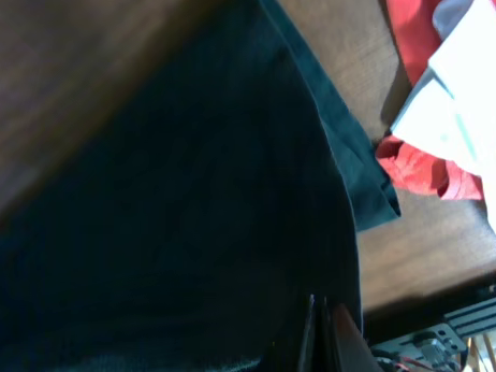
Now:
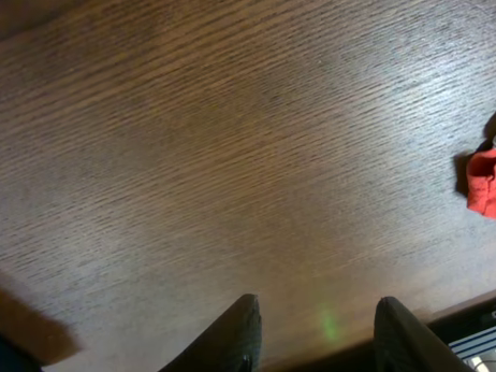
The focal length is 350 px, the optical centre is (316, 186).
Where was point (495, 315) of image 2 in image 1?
[493, 289]
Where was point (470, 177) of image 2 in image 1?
[378, 159]
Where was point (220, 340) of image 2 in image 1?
on the gripper
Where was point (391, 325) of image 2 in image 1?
on the gripper
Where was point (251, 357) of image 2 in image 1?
on the gripper
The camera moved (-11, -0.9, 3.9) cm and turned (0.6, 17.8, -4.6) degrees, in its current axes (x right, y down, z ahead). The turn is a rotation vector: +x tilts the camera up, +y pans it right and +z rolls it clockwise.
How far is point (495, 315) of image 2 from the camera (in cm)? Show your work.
Same point in image 1: (493, 289)
Lens distortion: small
With the camera's turn undone = (493, 289) rotated by (-0.6, -17.8, 4.6) degrees = (364, 292)
Parallax in x = 364 - 495 = -131 px
Pixels from centre = 364 - 316 = 48 px
Depth = (focal length * move right - pixels from centre * move ahead) / parallax = (350 * (-11) - 48 * 3.9) / (-131) = (-3850 - 187.2) / (-131) = -4037.2 / (-131) = 30.8 cm
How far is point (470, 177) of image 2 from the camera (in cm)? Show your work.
Same point in image 1: (378, 159)
Lens distortion: small
With the camera's turn undone = (378, 159) rotated by (-0.6, -17.8, 4.6) degrees = (270, 164)
Parallax in x = 270 - 470 = -200 px
Pixels from centre = 270 - 316 = -46 px
Depth = (focal length * move right - pixels from centre * move ahead) / parallax = (350 * (-11) - (-46) * 3.9) / (-200) = (-3850 - (-179.4)) / (-200) = -3670.6 / (-200) = 18.4 cm
